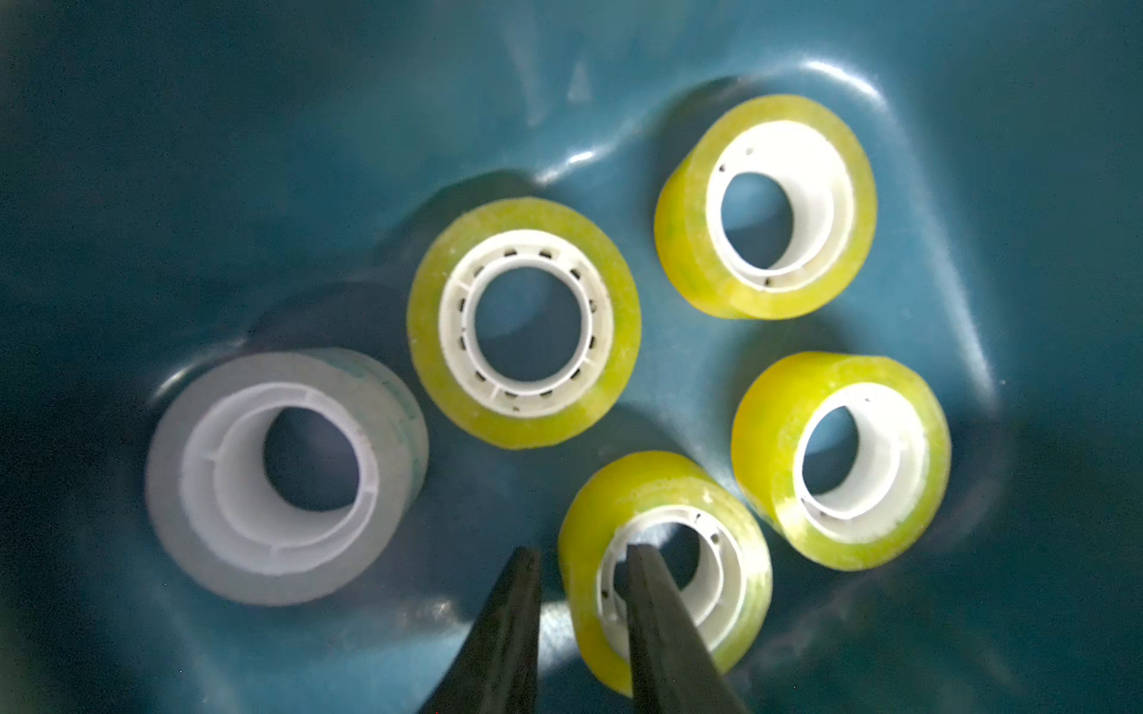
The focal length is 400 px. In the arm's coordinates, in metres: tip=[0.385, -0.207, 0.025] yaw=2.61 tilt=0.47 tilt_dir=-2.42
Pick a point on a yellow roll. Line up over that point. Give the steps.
Yellow roll: at (649, 476)
Where the gripper would land: (576, 571)
Error right in the image ≈ 0.016 m
Error up in the image ≈ 0.021 m
Image right, in the arm's axes = (cos(yaw), sin(yaw)) = (cos(2.61), sin(2.61)) = (-0.862, 0.507)
Image up, in the arm's axes = (-sin(yaw), cos(yaw)) = (-0.507, -0.862)
Move = error right * image right + error up * image up = 0.016 * (-0.862, 0.507) + 0.021 * (-0.507, -0.862) = (-0.024, -0.010) m
Goal = tip + move = (0.385, -0.207) + (-0.024, -0.010) = (0.361, -0.217) m
Length of the move = sqrt((-0.024)^2 + (-0.010)^2) = 0.026 m
Lined up before the move (within 0.02 m)? 0.026 >= 0.02, so no
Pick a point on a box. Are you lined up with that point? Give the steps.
Box: at (248, 185)
Where the gripper would land: (576, 571)
Error right in the image ≈ -0.067 m
Error up in the image ≈ 0.082 m
Image right, in the arm's axes = (cos(yaw), sin(yaw)) = (cos(2.61), sin(2.61)) = (-0.862, 0.507)
Image up, in the arm's axes = (-sin(yaw), cos(yaw)) = (-0.507, -0.862)
Move = error right * image right + error up * image up = -0.067 * (-0.862, 0.507) + 0.082 * (-0.507, -0.862) = (0.016, -0.105) m
Goal = tip + move = (0.385, -0.207) + (0.016, -0.105) = (0.401, -0.312) m
Length of the move = sqrt(0.016^2 + (-0.105)^2) = 0.106 m
Lined up (within 0.02 m)? 0.106 >= 0.02, so no
